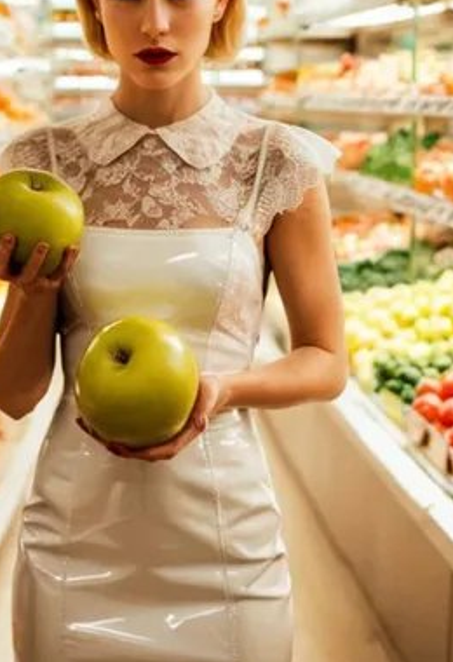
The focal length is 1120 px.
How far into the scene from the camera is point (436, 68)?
4610 mm

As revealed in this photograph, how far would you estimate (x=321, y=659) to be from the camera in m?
3.61

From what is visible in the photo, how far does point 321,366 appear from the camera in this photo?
1.72m

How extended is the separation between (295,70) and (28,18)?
7.12 feet

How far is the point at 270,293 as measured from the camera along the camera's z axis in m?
7.36

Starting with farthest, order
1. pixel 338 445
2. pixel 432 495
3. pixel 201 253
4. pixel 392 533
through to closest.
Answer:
1. pixel 338 445
2. pixel 392 533
3. pixel 432 495
4. pixel 201 253

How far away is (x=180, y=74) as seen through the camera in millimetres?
1682

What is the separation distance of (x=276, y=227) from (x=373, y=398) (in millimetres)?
2505

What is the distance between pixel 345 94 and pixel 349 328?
1.46 m

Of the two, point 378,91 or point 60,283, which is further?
point 378,91

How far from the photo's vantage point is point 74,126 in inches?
72.5

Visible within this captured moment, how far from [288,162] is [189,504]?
54 cm

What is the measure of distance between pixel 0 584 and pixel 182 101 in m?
2.82

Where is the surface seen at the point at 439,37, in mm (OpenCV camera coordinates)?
(874, -1204, 4636)

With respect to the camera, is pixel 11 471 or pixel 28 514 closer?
pixel 28 514

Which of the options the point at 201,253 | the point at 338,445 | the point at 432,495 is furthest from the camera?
the point at 338,445

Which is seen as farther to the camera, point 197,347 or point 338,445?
point 338,445

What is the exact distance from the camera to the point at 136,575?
1685mm

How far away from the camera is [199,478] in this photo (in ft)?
5.56

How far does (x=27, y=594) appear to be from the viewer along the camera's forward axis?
1724 millimetres

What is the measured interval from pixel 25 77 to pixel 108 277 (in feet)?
23.3

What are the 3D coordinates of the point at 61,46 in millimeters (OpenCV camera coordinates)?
(-1501, -2599, 10152)

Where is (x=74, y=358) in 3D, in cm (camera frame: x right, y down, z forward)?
(-24, 4, 175)
